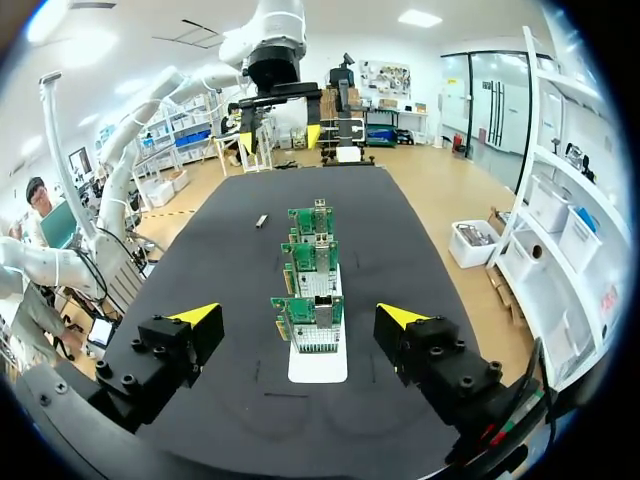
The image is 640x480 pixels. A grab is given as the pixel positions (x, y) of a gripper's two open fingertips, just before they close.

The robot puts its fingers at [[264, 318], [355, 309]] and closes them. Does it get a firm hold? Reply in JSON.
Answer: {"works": true}

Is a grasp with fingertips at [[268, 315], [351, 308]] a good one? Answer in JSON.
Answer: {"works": true}

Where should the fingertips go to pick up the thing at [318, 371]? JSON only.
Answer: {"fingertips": [[268, 312], [352, 317]]}

